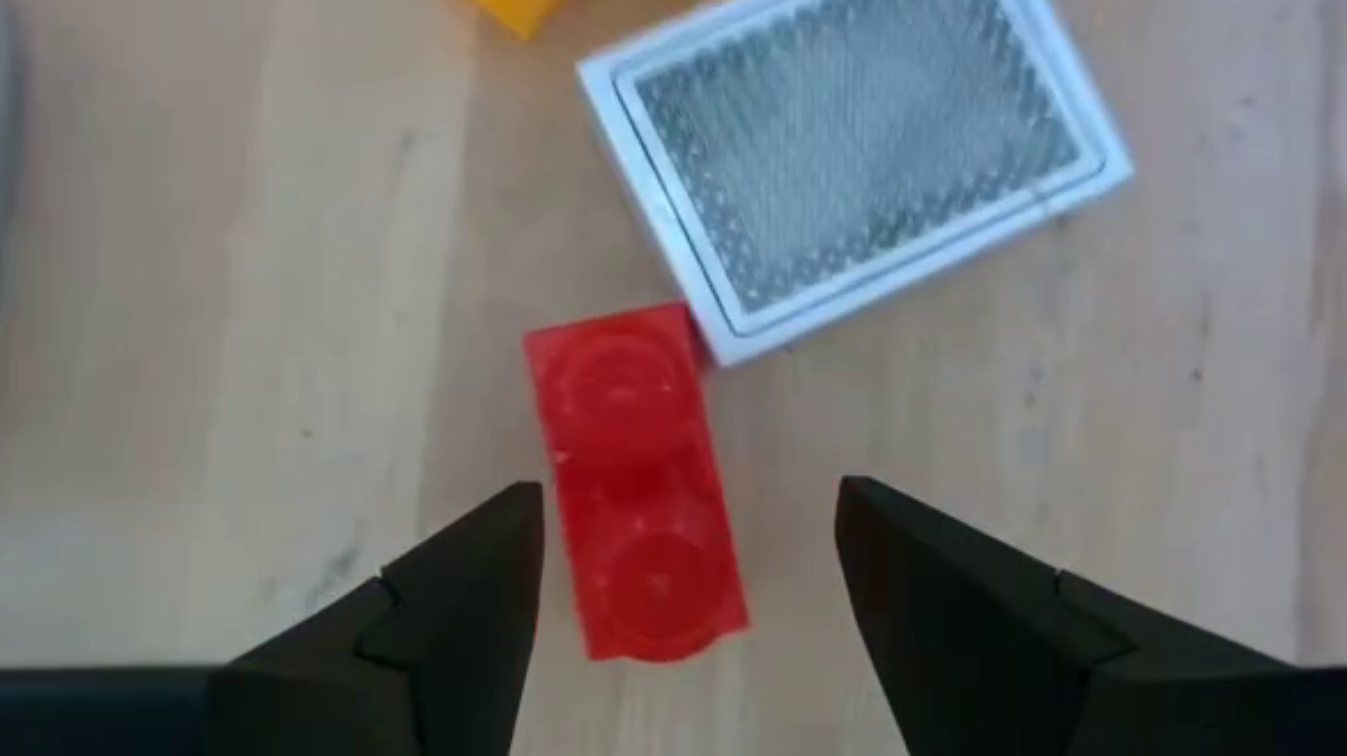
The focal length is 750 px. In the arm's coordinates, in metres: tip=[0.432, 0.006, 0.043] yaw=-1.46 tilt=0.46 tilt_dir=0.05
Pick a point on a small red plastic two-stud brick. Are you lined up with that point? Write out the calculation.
Small red plastic two-stud brick: at (635, 511)
Spot straight below the gripper: (675, 497)
Offset right in the picture: about -0.006 m
Offset up in the picture: about -0.002 m
Picture right, in the arm's axes = (cos(yaw), sin(yaw)) = (cos(-1.46), sin(-1.46)) = (0.111, -0.994)
Picture up, in the arm's axes = (-sin(yaw), cos(yaw)) = (0.994, 0.111)
Move = offset right * picture right + offset up * picture up = -0.006 * (0.111, -0.994) + (-0.002) * (0.994, 0.111) = (-0.003, 0.006) m
New position = tip + move = (0.432, 0.006) + (-0.003, 0.006) = (0.429, 0.012) m
Distance to move = sqrt((-0.003)^2 + 0.006^2) = 0.007 m
Lined up (within 0.02 m)? 0.007 < 0.02, so yes
